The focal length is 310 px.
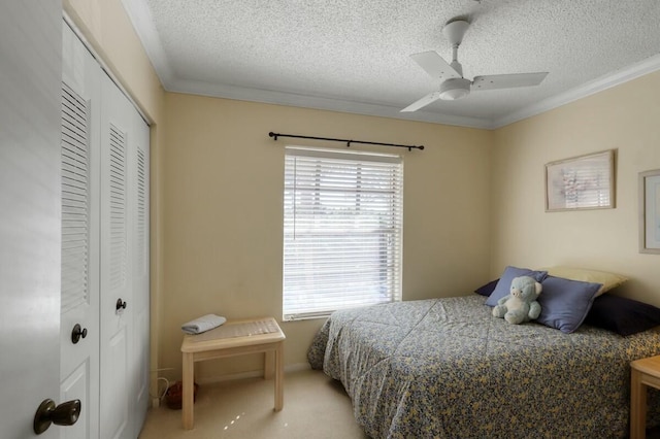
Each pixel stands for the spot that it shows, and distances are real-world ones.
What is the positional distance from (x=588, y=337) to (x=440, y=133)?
2.33 m

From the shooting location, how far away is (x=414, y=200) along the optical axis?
3.38m

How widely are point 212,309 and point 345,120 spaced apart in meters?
2.20

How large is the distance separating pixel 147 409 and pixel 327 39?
2.95 metres

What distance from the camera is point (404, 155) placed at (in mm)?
3342

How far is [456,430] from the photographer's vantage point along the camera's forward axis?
5.18 ft

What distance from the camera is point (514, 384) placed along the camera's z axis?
5.60 feet

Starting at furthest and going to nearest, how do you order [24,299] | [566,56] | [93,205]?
[566,56], [93,205], [24,299]

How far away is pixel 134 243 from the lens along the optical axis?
1.95 meters

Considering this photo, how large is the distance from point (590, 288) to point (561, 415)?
101 centimetres

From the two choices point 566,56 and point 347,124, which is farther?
point 347,124

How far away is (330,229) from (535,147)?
7.53 feet

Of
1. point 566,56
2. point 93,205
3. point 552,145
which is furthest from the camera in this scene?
point 552,145

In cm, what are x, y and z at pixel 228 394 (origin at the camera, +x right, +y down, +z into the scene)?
(-83, 143, 251)

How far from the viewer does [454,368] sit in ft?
5.52

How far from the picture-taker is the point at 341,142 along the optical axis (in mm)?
3107

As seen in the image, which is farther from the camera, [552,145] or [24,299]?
[552,145]

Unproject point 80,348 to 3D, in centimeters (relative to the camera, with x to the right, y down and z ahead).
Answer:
(-99, 52, 123)

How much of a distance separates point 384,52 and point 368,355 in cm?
211

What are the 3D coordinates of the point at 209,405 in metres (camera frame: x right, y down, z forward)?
(-0.92, 1.42, 2.35)

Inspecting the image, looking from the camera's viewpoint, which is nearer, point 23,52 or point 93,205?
point 23,52

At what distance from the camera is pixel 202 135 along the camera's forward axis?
2705 millimetres

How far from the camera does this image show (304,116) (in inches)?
118
